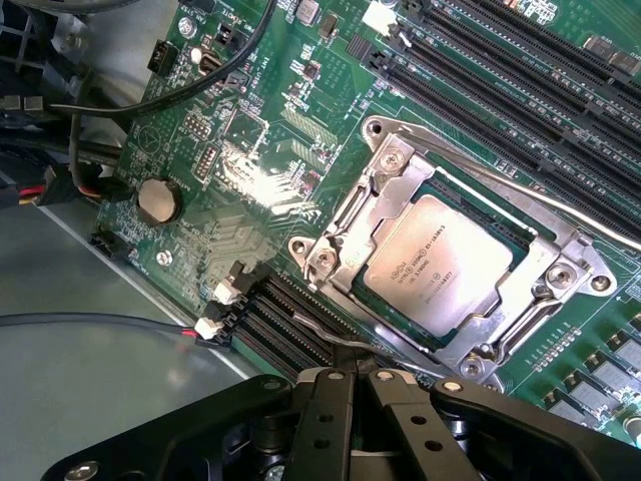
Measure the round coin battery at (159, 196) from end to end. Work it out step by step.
Real span ≈ 2.2 cm
Edges: (159, 176), (159, 224)
Span in the image = 224 - 176 = 48 px
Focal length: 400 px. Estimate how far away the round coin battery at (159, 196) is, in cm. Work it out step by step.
Depth = focal length * real span / span in the image = 400 * 2.2 / 48 = 18.3 cm
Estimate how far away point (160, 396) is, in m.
0.150
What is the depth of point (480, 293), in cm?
13.9
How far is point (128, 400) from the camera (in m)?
0.142
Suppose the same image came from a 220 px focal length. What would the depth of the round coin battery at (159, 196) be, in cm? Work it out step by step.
Depth = focal length * real span / span in the image = 220 * 2.2 / 48 = 10.1 cm
